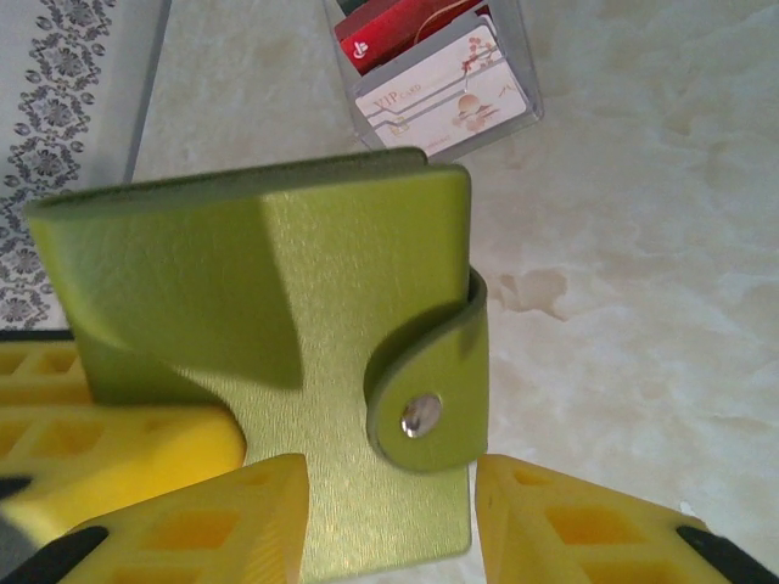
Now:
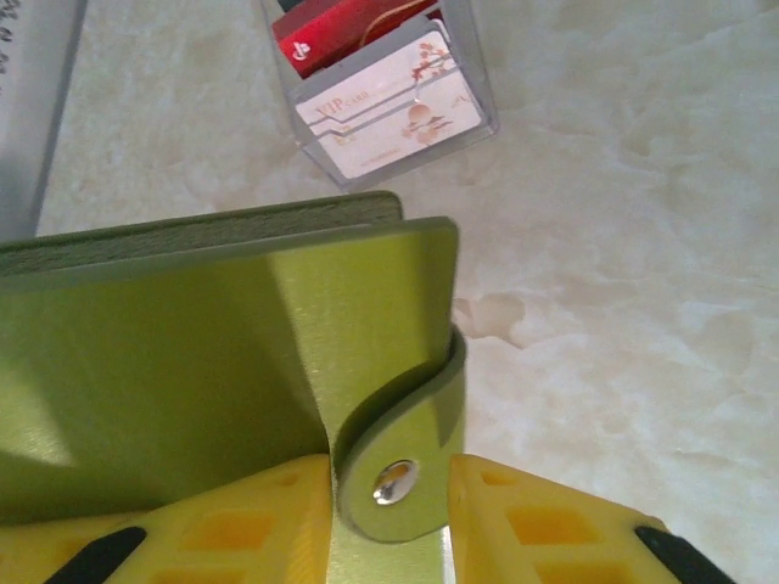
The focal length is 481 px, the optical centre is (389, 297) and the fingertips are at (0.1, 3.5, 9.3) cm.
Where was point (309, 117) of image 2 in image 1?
[367, 110]
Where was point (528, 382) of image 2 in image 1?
[569, 352]
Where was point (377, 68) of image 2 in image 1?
[430, 62]
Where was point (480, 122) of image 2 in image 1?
[525, 109]
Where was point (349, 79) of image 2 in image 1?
[404, 74]
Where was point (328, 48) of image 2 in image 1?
[384, 46]
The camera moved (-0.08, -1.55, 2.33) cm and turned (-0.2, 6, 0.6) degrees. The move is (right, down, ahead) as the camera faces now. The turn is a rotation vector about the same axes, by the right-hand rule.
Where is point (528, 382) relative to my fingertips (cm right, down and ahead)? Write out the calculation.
In image 1: (569, 352)
Lens distortion: small
Corrected for the turn = (569, 352) rotated by (0.2, -6, -0.6) degrees = (514, 347)
Disparity in y = 347 − 382 = -35 px
Pixels from centre = 347 − 297 = 50 px
Depth = (focal length × move down − pixels from centre × move ahead) ÷ disparity = (481 × (-1.55) − 50 × 2.33) ÷ (-35) = (-745.55 − 116.5) ÷ (-35) = -862.05 ÷ (-35) = 24.6 cm
Right of the camera = (x − centre x) × depth ÷ focal length = (528 − 389) × 24.6 ÷ 481 = 7.1 cm
Down from the camera = (y − centre y) × depth ÷ focal length = (382 − 297) × 24.6 ÷ 481 = 4.3 cm
Offset = (right, down, depth) − fingertips = (7.1, 4.3, 24.6) − (0.1, 3.5, 9.3) = (7.0, 0.8, 15.3) cm
If I closed now, would that point be between the fingertips? no
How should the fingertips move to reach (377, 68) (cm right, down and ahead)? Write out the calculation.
In image 1: (430, 62)
Lens distortion: small
Corrected for the turn = (430, 62) rotated by (0.2, -6, -0.6) degrees = (377, 61)
Disparity in y = 61 − 68 = -7 px, too small to triangulate
Depth ≈ 24.4 cm
Right of the camera = (x − centre x) × depth ÷ focal length = (377 − 389) × 24.4 ÷ 481 = -0.6 cm
Down from the camera = (y − centre y) × depth ÷ focal length = (68 − 297) × 24.4 ÷ 481 = -11.6 cm
Offset = (right, down, depth) − fingertips = (-0.6, -11.6, 24.4) − (0.1, 3.5, 9.3) = (-0.7, -15.1, 15.1) cm
If I closed now, would that point be between the fingertips? no
